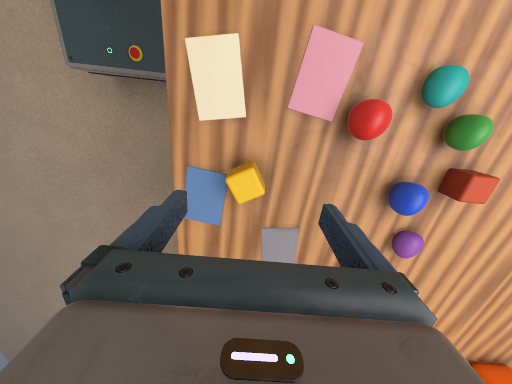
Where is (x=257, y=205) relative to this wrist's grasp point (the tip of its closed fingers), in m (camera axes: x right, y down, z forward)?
(0.004, 0.014, 0.223)

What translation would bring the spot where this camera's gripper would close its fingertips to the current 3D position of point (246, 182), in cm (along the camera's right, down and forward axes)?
(-1.4, -2.8, 14.9)

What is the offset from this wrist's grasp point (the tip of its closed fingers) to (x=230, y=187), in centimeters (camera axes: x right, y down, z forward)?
(-4.0, -2.0, 15.3)

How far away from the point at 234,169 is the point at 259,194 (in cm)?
6.4

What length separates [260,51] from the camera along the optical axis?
11.30 inches

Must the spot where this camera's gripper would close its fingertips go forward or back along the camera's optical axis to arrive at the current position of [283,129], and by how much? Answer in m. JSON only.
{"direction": "forward", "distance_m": 0.166}

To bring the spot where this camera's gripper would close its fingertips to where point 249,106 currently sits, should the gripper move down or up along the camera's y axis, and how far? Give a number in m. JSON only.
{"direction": "up", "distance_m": 0.151}

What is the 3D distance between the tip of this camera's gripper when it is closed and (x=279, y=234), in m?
0.261

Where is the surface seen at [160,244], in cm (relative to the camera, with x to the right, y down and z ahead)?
(-5.6, 3.1, 11.5)

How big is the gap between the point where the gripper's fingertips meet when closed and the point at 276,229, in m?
0.252

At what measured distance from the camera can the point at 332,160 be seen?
1.149 feet

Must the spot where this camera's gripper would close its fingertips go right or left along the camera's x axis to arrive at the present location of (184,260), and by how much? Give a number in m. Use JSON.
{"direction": "left", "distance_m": 0.025}

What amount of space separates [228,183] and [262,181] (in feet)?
0.200

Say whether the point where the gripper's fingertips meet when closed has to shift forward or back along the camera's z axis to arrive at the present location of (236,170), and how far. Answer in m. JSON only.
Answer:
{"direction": "forward", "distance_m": 0.163}

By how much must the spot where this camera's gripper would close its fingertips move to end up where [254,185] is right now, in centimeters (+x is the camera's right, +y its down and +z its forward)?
(-0.1, -2.3, 15.1)

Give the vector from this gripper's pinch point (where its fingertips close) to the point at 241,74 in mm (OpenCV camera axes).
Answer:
(-21, -190, 132)

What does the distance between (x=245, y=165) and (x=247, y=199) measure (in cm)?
5.8

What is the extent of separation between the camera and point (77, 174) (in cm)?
115.4

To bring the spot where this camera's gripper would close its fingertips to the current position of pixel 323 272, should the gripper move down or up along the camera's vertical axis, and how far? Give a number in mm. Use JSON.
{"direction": "down", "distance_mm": 17}

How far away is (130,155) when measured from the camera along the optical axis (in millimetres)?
1107
